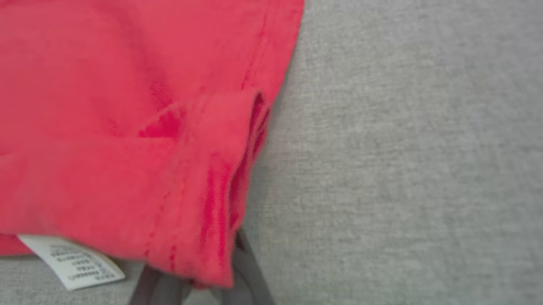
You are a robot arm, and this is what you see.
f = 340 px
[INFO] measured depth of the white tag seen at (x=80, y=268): 99 mm.
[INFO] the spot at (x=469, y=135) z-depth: 121 mm.
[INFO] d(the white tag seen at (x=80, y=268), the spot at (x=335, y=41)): 134 mm.
